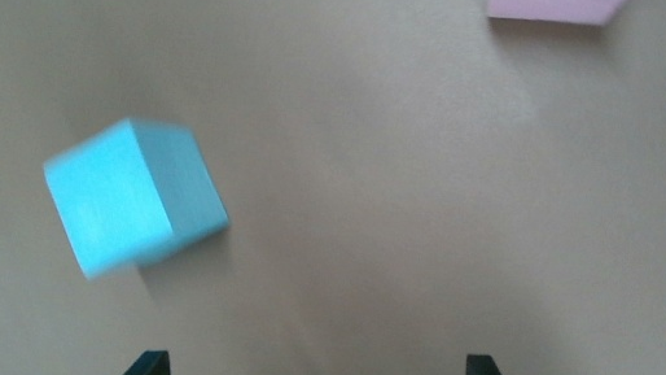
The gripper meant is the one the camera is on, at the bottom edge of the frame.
How far sideways must you move the gripper to be aligned with the blue block (millimetres)? Format: JSON Count left as positive. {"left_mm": 99}
From the camera's perspective on the wrist, up or down to point at the blue block? Format: JSON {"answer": "up"}
How much does the wrist need to advance for the fingertips to be even with the blue block (millimetres)? Format: JSON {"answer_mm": 94}
